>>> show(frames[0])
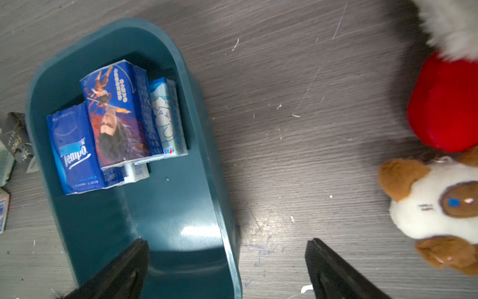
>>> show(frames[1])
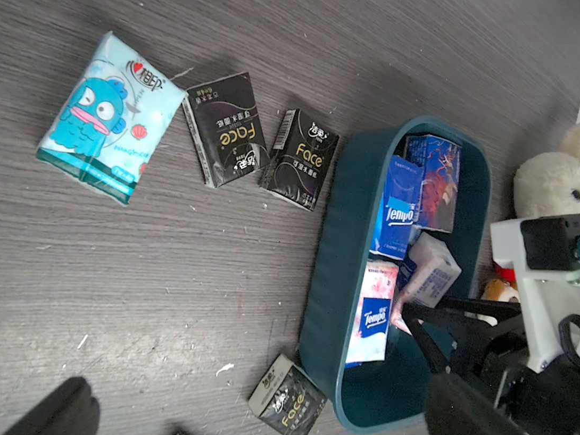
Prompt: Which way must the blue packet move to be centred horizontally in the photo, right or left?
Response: right

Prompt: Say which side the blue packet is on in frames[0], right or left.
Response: left

